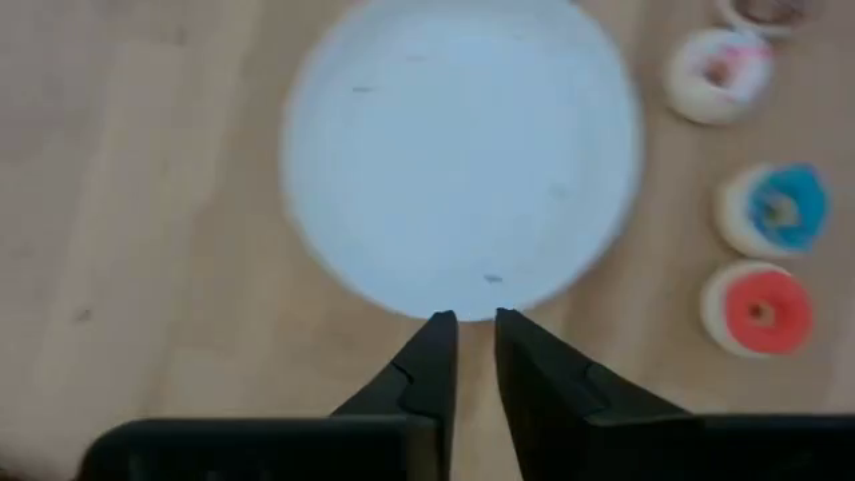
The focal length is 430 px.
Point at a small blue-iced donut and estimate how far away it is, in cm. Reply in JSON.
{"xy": [770, 202], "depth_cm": 22.4}
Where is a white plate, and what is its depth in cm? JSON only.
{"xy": [461, 139], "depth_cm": 25.2}
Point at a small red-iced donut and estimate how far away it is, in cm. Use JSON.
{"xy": [755, 302], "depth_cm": 22.2}
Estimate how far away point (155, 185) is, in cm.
28.1
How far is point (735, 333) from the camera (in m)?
0.223
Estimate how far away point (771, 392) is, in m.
0.235
